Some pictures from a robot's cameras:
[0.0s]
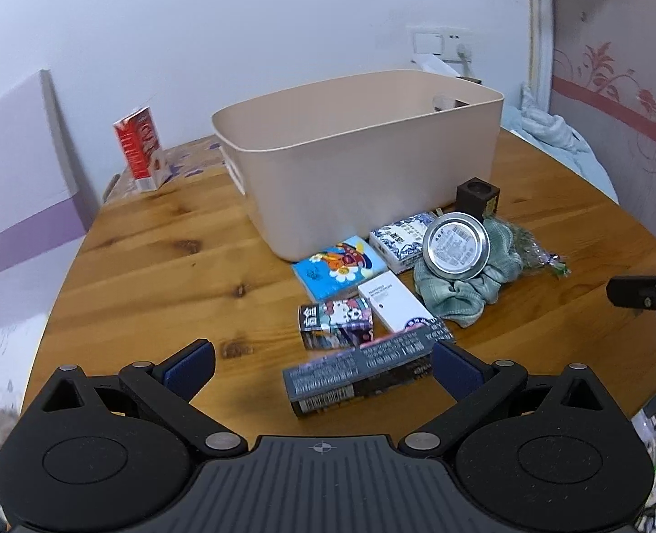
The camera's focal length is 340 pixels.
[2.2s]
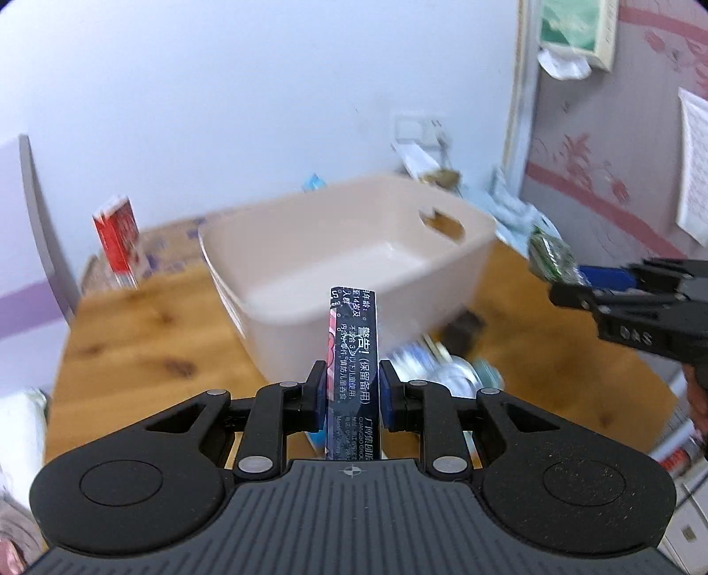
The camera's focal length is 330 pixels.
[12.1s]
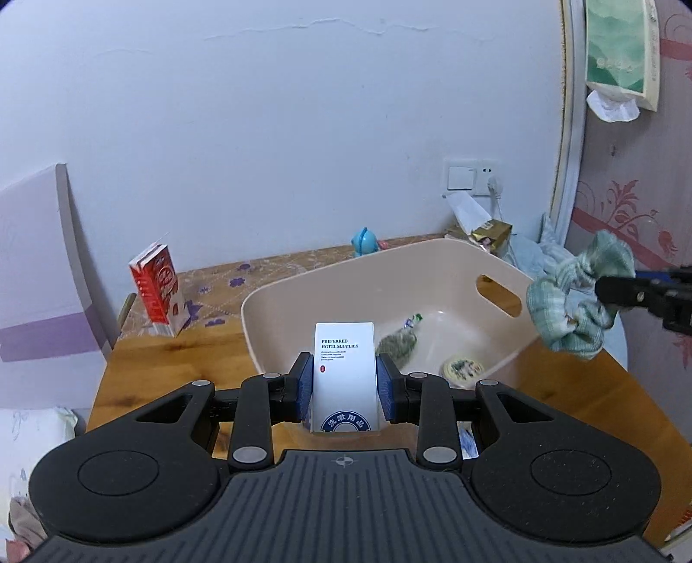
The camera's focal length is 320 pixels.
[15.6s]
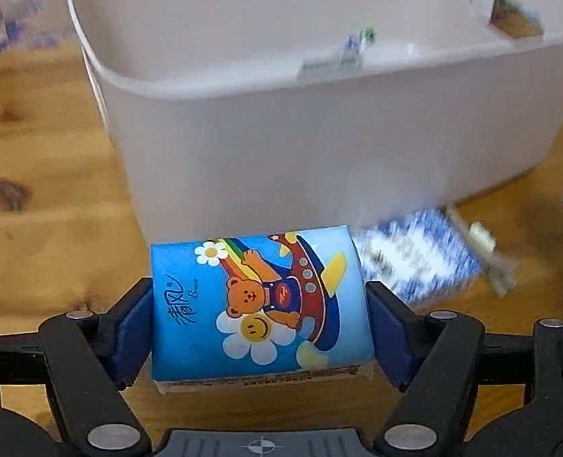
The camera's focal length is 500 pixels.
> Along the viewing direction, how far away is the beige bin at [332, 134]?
Depth: 7.6 inches.
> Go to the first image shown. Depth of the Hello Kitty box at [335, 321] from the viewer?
It's 9.2 inches away.
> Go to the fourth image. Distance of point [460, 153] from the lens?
That's 9.5 inches.
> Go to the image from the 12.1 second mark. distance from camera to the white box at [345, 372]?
5.5 inches, roughly.
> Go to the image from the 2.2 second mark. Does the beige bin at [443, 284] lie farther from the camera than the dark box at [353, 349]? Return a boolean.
true
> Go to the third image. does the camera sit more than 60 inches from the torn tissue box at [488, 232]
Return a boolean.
false
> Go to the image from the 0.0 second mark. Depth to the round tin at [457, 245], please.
9.7 inches or so.
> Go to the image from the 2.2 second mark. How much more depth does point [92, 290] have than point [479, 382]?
It's 6.5 inches farther away.
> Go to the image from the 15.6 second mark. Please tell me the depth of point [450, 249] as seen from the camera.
Roughly 9.8 inches.
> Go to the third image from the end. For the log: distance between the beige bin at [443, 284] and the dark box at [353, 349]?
Roughly 7.3 inches.
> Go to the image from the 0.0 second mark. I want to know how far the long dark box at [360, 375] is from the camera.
Its depth is about 7.8 inches.
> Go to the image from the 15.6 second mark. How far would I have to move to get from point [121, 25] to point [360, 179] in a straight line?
I get 8.2 inches.
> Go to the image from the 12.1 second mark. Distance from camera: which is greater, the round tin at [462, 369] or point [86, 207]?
Point [86, 207] is the more distant one.
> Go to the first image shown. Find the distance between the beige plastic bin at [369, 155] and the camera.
That's 10.0 inches.
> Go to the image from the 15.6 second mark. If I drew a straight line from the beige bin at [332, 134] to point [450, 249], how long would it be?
Around 3.9 inches.
